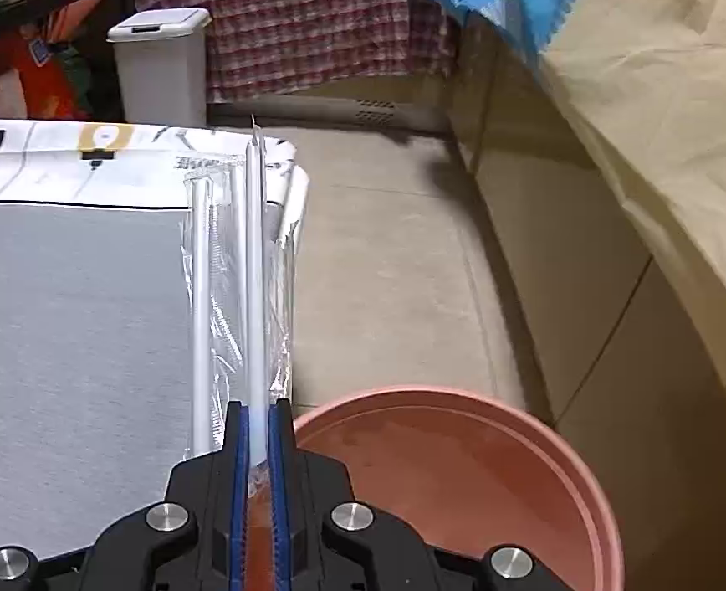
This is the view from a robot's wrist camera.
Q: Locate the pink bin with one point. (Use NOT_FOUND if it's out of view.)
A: (467, 474)
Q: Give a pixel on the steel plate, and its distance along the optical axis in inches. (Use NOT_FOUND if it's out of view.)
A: NOT_FOUND
